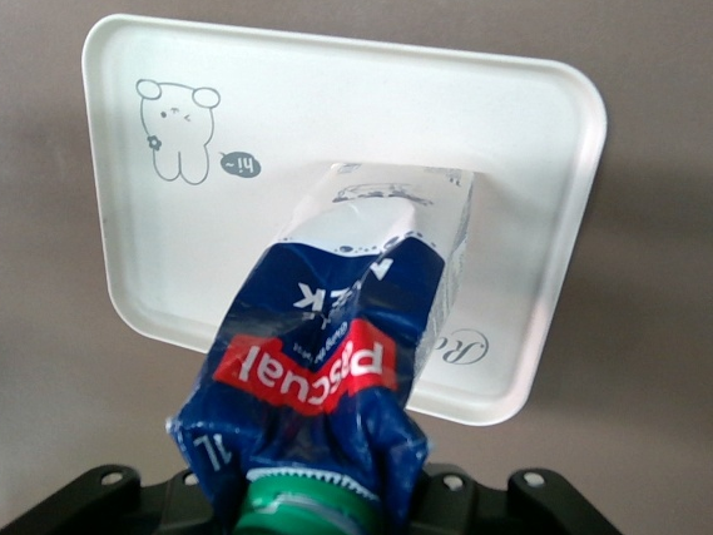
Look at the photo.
How far is the milk @ (350, 338) from where the picture was taken? Tell me briefly.
Answer: 11.4 cm, roughly.
At which pixel can you see the tray, and how far away, in cm?
Answer: (275, 100), 28.8 cm
